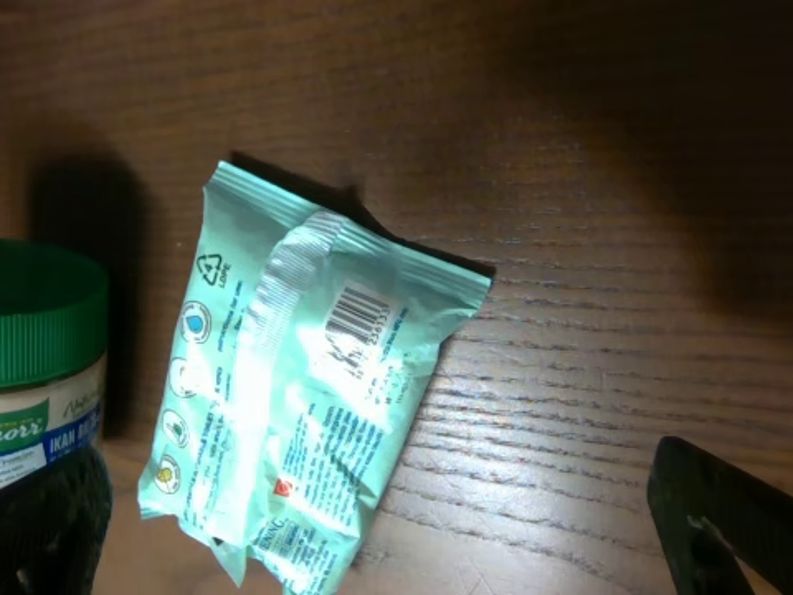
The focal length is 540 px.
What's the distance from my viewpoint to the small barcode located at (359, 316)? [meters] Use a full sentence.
Looking through the camera, the small barcode located at (359, 316) is about 0.140 meters away.
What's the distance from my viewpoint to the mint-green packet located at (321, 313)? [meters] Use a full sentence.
Looking through the camera, the mint-green packet located at (321, 313) is about 0.143 meters away.
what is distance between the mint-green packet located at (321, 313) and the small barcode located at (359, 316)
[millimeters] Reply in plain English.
Straight-line distance, the mint-green packet located at (321, 313) to the small barcode located at (359, 316): 10 millimeters.
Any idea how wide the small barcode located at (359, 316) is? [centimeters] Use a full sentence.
Width-wise, the small barcode located at (359, 316) comes in at 1.4 centimeters.
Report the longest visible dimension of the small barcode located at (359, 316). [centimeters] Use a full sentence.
From one end to the other, the small barcode located at (359, 316) is roughly 2.0 centimeters.
